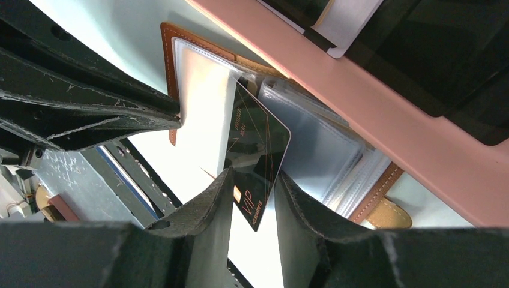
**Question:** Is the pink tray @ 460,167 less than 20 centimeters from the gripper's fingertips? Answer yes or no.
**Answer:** yes

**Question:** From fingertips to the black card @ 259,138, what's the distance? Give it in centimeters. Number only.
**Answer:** 2.2

